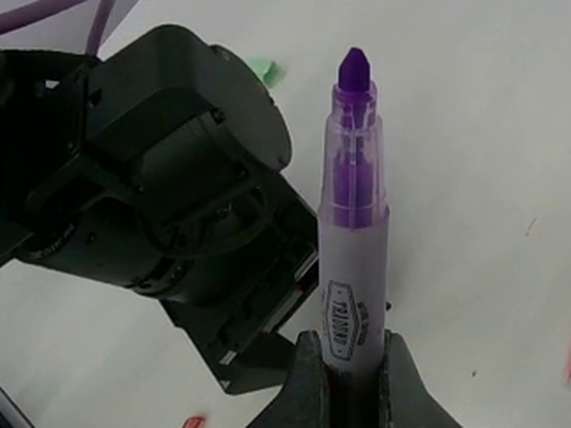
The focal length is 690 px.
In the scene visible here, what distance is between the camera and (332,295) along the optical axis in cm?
11.0

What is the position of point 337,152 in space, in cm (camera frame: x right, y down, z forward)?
(0.7, -0.9, 9.7)

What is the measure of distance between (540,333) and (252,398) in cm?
18.9

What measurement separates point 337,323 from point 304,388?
0.039ft

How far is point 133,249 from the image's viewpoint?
30.0 cm

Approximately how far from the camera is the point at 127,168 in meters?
0.26

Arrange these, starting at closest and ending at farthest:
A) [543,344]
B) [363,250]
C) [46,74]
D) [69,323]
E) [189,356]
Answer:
[363,250] < [46,74] < [543,344] < [189,356] < [69,323]

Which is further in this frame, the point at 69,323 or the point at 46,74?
the point at 69,323

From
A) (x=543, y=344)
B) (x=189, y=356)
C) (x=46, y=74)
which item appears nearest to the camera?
(x=46, y=74)

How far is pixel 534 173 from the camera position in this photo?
0.43 metres

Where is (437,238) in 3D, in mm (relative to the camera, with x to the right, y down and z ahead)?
(99, 16, 439)

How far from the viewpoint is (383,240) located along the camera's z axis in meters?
0.10

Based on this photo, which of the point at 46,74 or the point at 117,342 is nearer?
the point at 46,74

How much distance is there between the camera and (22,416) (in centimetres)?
54.8

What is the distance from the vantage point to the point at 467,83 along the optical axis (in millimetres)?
490

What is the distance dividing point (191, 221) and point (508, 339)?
203 mm

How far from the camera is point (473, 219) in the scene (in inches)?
17.05

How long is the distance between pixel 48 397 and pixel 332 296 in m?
0.49

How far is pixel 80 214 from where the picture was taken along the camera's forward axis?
274 millimetres

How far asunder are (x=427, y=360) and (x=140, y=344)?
228mm

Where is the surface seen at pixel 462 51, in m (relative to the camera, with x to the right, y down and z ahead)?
(0.132, -0.120, 0.507)

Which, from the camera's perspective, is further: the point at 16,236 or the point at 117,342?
the point at 117,342
